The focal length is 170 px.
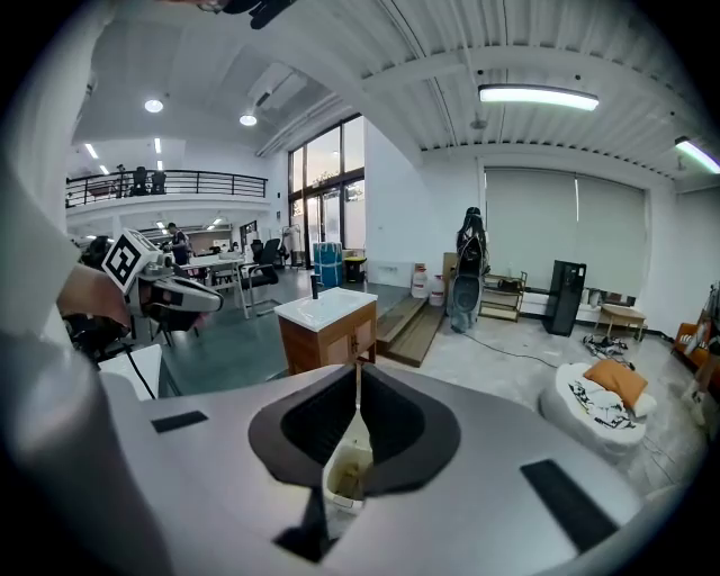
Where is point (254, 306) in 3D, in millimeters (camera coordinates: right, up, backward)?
(-1588, -332, -2304)

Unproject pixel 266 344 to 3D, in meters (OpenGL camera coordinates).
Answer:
(-0.876, -0.558, -1.410)

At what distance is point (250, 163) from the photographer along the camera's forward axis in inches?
203.37

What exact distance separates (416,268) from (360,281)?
1.253m

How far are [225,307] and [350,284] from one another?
2.368 m

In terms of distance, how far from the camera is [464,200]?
2493 mm

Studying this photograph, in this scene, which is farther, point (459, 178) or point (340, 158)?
point (340, 158)

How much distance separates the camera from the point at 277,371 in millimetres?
1084

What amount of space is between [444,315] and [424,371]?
4.553ft

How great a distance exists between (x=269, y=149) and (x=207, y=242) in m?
6.428

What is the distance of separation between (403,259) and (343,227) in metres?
1.986

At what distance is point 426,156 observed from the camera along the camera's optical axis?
262.2 cm

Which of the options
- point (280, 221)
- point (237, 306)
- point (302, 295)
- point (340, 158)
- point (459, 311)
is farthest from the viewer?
point (280, 221)

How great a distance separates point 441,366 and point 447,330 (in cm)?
77.6

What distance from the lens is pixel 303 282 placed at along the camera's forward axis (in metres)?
3.767

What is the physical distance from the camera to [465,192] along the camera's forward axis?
8.030 ft

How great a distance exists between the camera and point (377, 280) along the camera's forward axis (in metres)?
3.632

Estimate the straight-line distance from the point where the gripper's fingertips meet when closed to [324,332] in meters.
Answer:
0.775

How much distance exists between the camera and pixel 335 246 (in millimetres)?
3271

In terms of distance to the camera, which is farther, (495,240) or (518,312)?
(495,240)

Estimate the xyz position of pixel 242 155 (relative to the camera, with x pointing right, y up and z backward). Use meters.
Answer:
(-4.507, 4.894, -4.782)

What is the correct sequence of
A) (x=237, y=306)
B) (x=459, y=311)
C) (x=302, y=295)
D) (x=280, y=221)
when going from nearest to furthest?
(x=459, y=311)
(x=237, y=306)
(x=302, y=295)
(x=280, y=221)

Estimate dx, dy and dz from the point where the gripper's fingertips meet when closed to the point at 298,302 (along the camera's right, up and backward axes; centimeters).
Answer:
(-41.4, -6.6, -100.5)

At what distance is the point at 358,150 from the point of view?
3.721 m

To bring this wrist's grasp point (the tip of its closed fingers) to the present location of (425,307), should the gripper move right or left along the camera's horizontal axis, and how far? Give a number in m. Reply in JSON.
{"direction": "right", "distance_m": 1.059}

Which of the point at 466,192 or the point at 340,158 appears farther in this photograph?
the point at 340,158

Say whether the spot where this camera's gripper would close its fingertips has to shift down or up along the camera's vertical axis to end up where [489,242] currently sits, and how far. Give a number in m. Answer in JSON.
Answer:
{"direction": "up", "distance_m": 0.761}
